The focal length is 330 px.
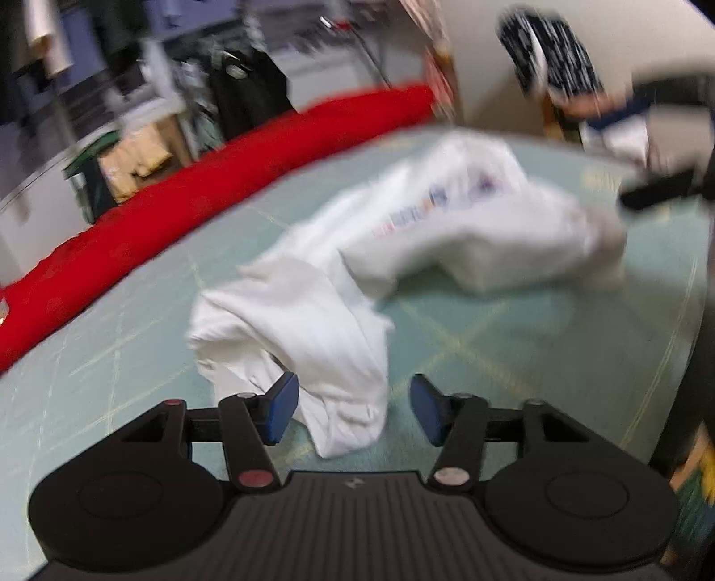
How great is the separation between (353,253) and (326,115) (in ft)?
2.418

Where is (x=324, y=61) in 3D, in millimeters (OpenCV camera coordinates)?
(-242, -2111, 2370)

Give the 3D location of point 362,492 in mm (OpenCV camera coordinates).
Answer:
(2, 39, 62)

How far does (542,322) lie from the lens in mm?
230

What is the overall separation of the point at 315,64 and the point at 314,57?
7.2 cm

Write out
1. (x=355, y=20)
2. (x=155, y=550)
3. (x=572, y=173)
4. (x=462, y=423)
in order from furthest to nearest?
1. (x=355, y=20)
2. (x=572, y=173)
3. (x=462, y=423)
4. (x=155, y=550)

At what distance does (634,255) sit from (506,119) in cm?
182.8

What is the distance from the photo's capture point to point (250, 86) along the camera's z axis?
131.0 centimetres

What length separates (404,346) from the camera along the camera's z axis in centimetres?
25.2

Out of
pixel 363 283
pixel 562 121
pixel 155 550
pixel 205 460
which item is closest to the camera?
pixel 155 550

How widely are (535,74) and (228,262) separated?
50.49 inches

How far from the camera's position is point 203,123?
168.7 cm

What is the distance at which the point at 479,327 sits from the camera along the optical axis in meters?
0.245

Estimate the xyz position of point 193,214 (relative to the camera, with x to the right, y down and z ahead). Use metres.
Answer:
(-0.348, -0.195, 0.659)

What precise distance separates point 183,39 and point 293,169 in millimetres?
2225

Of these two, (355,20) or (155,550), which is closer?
(155,550)

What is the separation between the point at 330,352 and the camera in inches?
7.45

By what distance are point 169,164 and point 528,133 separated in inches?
80.39

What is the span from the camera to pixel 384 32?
1.983 meters

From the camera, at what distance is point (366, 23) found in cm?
202.5

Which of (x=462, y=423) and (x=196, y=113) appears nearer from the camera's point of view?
(x=462, y=423)

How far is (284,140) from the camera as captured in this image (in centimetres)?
75.6

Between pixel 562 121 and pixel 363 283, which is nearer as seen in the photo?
pixel 363 283
